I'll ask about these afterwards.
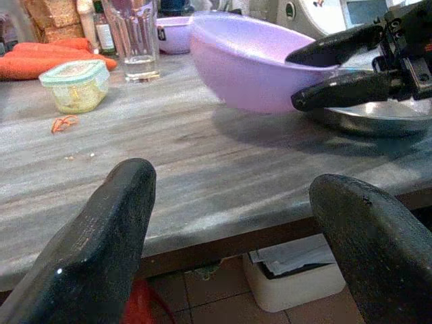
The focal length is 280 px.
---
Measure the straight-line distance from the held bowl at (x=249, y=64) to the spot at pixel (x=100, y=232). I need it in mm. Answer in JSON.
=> {"estimate_mm": 172}
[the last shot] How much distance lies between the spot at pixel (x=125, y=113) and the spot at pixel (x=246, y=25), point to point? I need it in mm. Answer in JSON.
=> {"estimate_mm": 174}
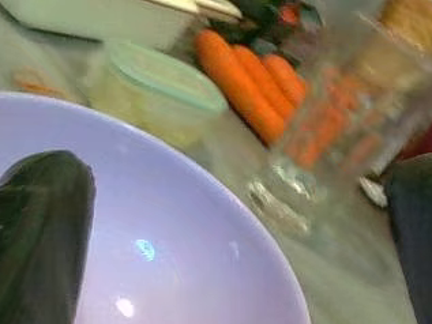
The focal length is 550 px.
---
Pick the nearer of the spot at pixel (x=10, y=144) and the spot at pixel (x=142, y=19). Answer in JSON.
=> {"estimate": "spot at pixel (x=10, y=144)"}
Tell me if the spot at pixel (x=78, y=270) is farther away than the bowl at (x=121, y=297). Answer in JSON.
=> {"estimate": false}
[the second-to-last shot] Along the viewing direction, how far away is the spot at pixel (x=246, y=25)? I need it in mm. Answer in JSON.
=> {"estimate_mm": 293}
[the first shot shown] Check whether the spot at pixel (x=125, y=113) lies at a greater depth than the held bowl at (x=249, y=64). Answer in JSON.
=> {"estimate": true}
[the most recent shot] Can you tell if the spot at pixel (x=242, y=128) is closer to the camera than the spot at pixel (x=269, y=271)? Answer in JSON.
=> {"estimate": false}
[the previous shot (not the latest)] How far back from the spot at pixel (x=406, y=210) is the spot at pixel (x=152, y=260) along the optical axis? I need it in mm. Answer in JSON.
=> {"estimate_mm": 112}
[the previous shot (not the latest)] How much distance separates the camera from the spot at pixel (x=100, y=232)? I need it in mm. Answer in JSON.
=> {"estimate_mm": 60}
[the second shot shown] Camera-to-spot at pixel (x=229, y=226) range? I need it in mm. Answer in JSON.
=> {"estimate_mm": 223}
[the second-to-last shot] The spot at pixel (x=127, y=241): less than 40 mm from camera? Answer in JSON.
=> {"estimate": false}
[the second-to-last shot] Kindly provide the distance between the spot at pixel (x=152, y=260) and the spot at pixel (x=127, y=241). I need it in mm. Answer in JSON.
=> {"estimate_mm": 118}
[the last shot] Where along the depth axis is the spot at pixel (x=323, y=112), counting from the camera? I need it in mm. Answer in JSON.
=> {"estimate_mm": 369}
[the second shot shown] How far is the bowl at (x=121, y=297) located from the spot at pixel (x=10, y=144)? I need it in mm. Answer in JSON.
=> {"estimate_mm": 72}
